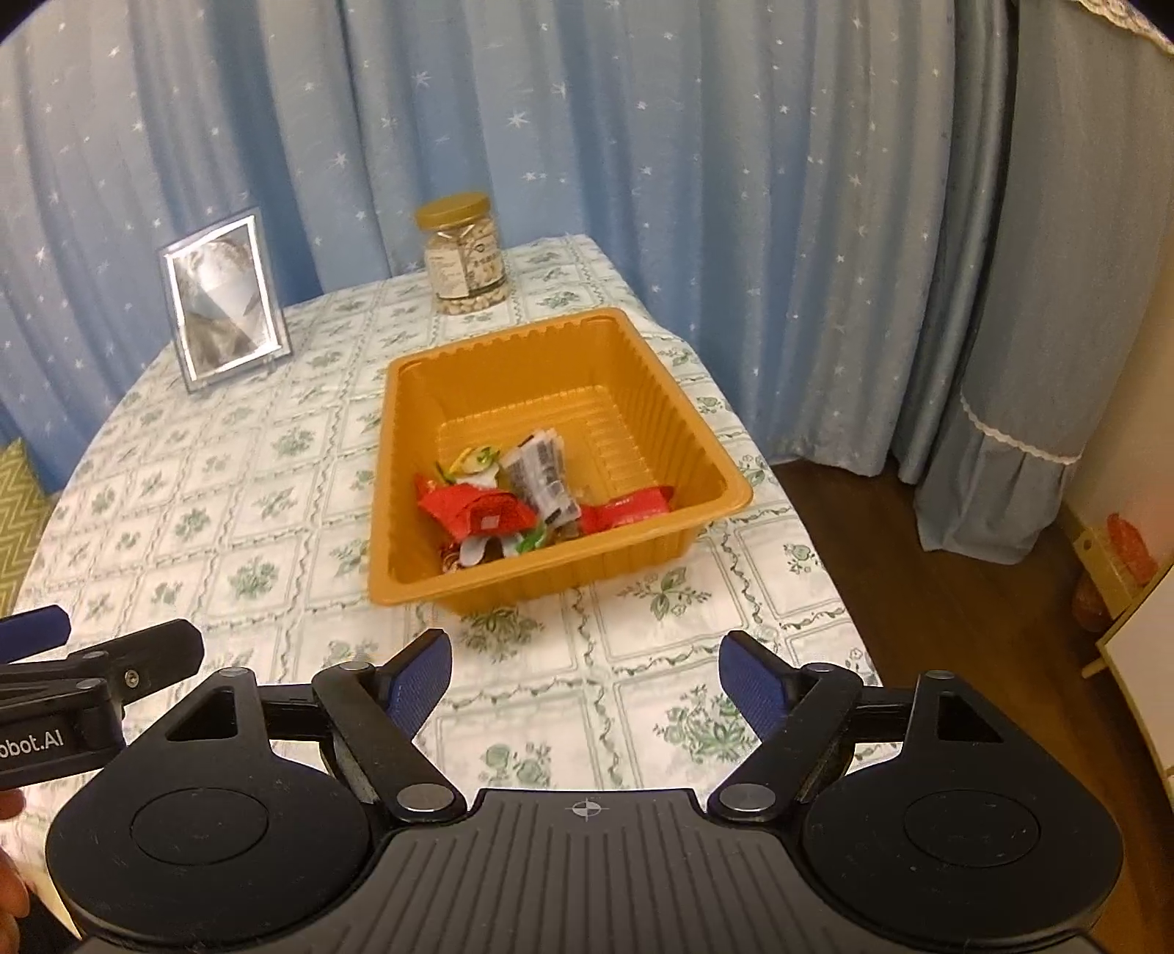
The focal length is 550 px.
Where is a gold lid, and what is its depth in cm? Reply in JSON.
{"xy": [467, 207], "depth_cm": 57.1}
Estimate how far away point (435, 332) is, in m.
0.62
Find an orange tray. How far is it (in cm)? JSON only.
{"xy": [585, 376], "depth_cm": 49.0}
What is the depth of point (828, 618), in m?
0.30
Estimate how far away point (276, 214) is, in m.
0.74
